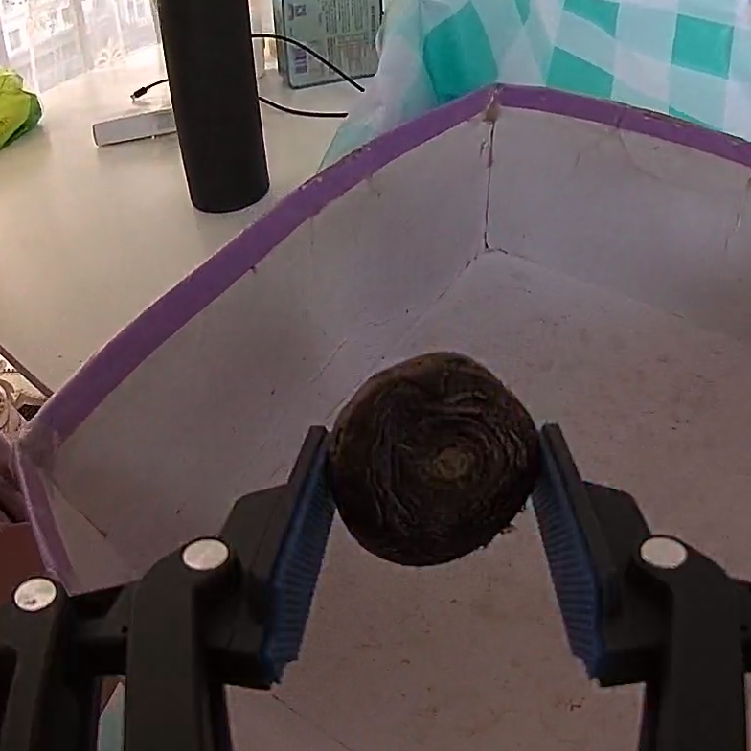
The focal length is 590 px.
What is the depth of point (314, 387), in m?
0.28
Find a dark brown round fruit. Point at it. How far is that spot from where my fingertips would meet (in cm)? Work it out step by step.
Where the fingertips would meet: at (435, 452), depth: about 13.1 cm
Dark brown round fruit: at (436, 447), depth: about 10.6 cm
Forward = object depth - fingertip depth = 10.6 - 13.1 = -2.5 cm
Right of the fingertips: about 0.0 cm
Down from the fingertips: about -0.7 cm
Total distance = sqrt(forward^2 + right^2 + down^2) = sqrt((-2.5)^2 + 0.0^2 + (-0.7)^2) = 2.6 cm
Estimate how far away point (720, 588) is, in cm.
6.6
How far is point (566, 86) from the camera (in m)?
0.42
